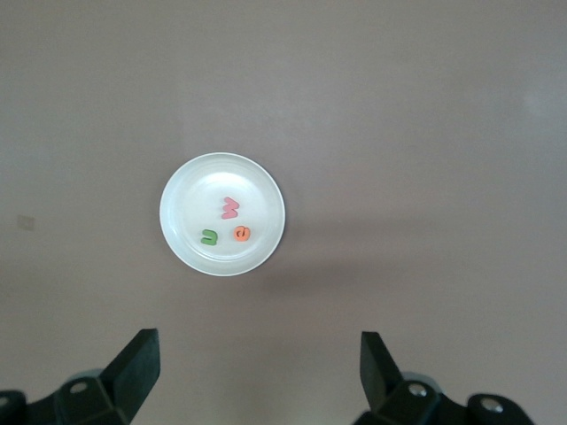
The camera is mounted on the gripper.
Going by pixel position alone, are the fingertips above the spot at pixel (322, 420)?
Yes.
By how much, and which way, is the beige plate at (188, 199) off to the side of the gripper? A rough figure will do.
The side offset from the fingertips to the beige plate at (188, 199) works out to 14 cm left.
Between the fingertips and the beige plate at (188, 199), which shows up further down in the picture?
In the picture, the fingertips appear further down.
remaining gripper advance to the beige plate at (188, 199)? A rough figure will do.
The fingertips would come level with the beige plate at (188, 199) after a forward move of 40 cm.
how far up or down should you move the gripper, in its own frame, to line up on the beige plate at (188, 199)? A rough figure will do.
In the gripper frame, the vertical correction needed to align with the beige plate at (188, 199) is 4 cm up.
